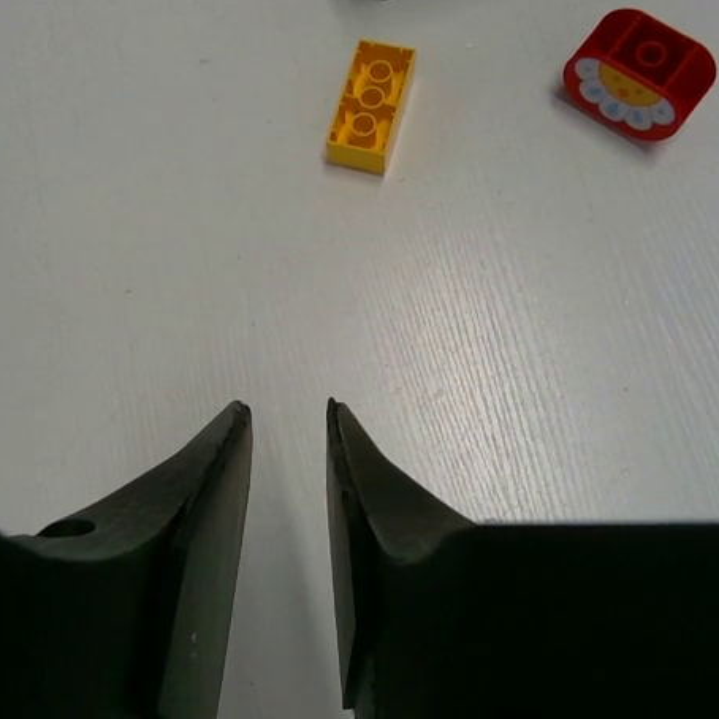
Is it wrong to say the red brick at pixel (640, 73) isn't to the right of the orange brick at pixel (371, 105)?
yes

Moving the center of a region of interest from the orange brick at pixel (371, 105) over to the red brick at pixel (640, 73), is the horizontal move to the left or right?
right

